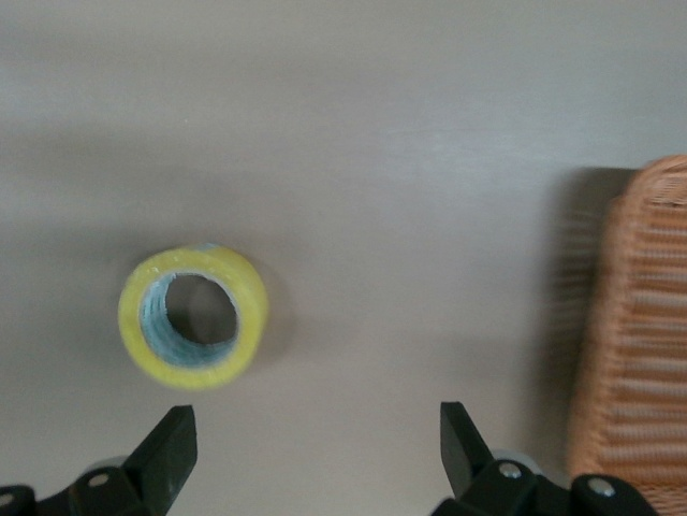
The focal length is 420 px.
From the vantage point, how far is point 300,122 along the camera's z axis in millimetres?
339

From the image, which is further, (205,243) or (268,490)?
(268,490)

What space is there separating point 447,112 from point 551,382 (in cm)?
26.0

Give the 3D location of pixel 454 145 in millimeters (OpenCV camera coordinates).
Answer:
(91, -96, 349)

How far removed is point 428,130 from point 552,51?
12.2 cm

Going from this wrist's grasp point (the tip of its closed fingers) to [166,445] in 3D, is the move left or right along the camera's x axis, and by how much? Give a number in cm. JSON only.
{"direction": "left", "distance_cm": 4.3}

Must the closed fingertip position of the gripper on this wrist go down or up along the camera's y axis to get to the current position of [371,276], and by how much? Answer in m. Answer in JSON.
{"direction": "up", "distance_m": 0.045}

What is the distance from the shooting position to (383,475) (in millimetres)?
387

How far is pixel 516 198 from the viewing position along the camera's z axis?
1.170 feet

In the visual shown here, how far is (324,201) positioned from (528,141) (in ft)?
0.592

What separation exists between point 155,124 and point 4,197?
0.446 feet

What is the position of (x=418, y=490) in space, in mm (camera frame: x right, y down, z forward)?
(68, 219, 391)

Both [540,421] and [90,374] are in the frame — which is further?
[540,421]

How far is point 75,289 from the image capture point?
348 millimetres

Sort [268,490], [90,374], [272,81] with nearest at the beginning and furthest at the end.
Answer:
[272,81] < [90,374] < [268,490]

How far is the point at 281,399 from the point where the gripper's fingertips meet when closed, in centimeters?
22.3

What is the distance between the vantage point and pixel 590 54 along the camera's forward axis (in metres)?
0.344

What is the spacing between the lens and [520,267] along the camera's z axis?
36.5 centimetres

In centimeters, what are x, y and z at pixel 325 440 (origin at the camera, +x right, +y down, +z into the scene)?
(-1.9, 16.5, 37.9)

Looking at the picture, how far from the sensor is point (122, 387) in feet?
1.188

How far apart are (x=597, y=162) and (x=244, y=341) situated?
331 mm

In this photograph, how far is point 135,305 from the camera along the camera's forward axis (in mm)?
305

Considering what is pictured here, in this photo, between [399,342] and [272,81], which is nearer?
[272,81]

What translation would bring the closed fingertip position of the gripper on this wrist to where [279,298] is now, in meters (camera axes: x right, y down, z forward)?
(-0.047, -0.026, 0.196)

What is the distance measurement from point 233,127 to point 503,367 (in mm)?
315

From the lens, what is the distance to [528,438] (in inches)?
15.26

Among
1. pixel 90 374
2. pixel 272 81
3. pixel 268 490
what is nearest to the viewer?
pixel 272 81
